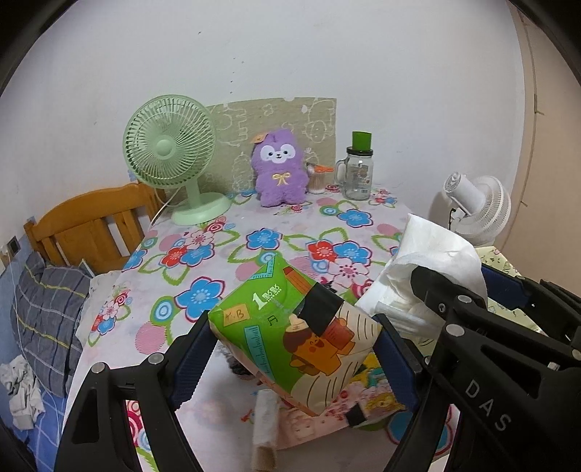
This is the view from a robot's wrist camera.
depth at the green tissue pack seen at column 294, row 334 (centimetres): 9.5
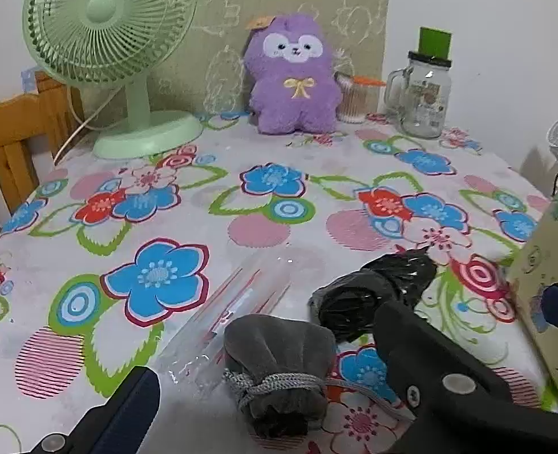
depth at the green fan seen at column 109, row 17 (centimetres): 30.9
